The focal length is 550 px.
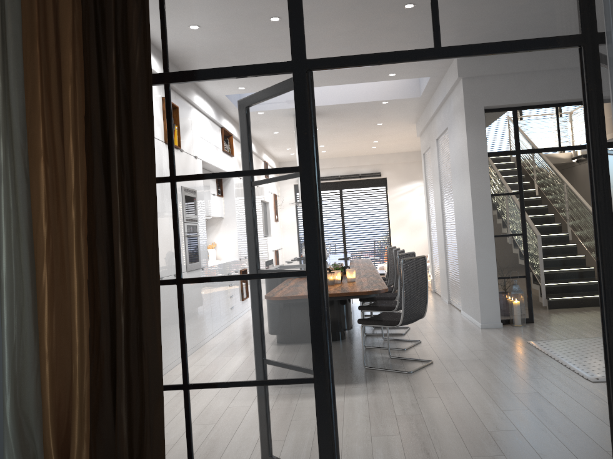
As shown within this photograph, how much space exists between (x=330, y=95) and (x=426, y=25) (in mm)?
6323

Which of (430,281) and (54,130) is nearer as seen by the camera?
(54,130)

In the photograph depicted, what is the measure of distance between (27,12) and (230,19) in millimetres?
935

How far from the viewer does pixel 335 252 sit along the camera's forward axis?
1544 centimetres

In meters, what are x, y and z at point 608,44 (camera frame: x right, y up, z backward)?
(1.31, 0.80, -2.36)

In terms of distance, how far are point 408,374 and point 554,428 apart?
1611 mm

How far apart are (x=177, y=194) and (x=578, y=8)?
7.04ft

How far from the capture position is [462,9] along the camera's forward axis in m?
2.66

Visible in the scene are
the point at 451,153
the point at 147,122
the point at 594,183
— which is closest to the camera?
the point at 147,122

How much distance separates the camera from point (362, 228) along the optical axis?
15.4 meters

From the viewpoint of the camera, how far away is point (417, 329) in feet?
22.9

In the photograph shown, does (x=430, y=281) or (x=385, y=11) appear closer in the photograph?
(x=385, y=11)

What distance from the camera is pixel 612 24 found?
2349 millimetres

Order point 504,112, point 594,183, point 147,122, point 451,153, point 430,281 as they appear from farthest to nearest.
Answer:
1. point 430,281
2. point 451,153
3. point 504,112
4. point 594,183
5. point 147,122

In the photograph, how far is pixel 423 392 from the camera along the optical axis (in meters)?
4.33

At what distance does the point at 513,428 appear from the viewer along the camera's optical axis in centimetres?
345

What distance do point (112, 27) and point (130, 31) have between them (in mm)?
89

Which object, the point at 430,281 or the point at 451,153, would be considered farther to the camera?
the point at 430,281

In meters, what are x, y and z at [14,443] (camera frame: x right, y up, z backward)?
(-1.29, -0.95, -2.49)

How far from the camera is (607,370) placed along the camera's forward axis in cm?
261

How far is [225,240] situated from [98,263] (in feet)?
1.98

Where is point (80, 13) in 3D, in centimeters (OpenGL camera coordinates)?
(-104, 100, -255)

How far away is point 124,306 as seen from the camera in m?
2.42
